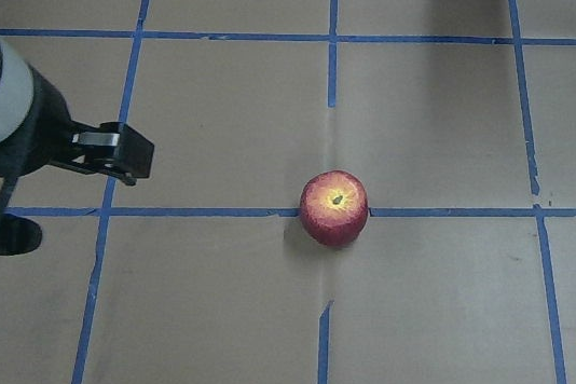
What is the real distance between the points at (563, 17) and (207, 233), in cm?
53.2
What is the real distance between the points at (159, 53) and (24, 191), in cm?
22.6
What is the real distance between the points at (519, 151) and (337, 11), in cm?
30.0
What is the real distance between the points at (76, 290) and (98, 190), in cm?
11.5
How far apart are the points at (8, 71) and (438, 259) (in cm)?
51.9
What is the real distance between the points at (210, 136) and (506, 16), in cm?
41.3
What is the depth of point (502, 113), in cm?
93.1
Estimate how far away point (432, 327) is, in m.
0.80
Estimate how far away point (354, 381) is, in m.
0.76
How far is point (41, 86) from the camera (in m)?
0.48
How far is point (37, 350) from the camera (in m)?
0.77
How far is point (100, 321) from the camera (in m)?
0.78
